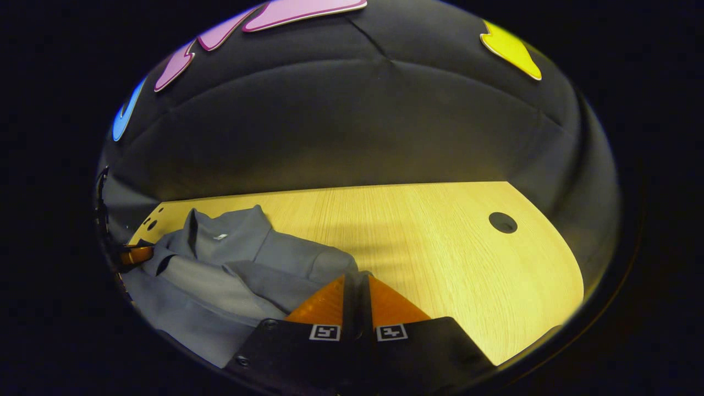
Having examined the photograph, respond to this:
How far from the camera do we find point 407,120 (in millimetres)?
205

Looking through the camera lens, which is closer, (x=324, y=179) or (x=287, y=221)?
(x=287, y=221)

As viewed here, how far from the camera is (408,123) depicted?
0.209m

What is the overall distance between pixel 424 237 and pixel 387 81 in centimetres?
22.4

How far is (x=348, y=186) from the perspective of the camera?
31.5cm

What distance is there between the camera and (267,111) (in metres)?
0.182

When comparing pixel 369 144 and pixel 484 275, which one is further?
pixel 369 144

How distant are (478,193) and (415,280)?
0.236 m

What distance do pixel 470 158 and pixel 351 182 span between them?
0.734 ft

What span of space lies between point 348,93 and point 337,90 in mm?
14

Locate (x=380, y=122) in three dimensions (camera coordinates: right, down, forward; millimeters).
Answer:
(36, -120, 209)

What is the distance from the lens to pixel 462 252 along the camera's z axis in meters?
0.177

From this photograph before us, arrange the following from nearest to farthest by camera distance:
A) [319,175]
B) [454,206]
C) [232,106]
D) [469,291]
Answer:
[469,291], [232,106], [454,206], [319,175]

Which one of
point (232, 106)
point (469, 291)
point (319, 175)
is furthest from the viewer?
point (319, 175)

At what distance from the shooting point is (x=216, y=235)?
8.71 inches

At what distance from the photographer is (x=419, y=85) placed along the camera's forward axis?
16.1 centimetres

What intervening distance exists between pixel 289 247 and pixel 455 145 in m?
0.296

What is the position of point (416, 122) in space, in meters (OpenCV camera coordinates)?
(0.087, -0.124, 0.207)

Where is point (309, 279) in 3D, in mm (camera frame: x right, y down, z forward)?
(-45, 90, 161)

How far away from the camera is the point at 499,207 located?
234mm

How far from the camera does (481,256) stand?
0.542 ft

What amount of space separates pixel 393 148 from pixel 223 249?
0.299 metres

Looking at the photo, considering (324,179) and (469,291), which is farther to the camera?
(324,179)
